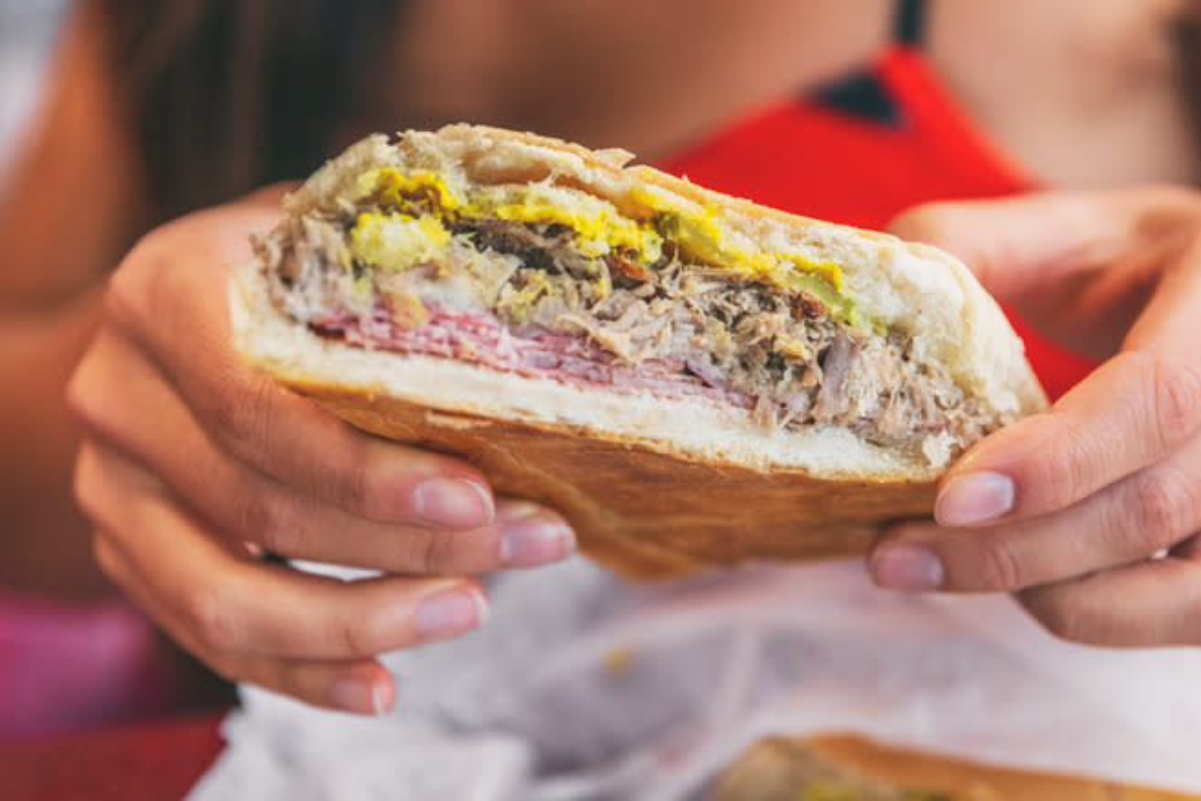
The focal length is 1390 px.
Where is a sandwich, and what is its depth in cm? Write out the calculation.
Position in the image: (633, 344)
Edge pixels: (255, 256), (1033, 410)
Apparent span = √((1033 - 255)² + (410 - 256)²) = 793 px
Physical span ≈ 13.0 cm
Depth = focal length × physical span / apparent span = 1390 × 13.0 / 793 = 22.8 cm
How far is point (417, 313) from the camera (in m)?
0.22
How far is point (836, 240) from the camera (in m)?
0.23
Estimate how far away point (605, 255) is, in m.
0.23
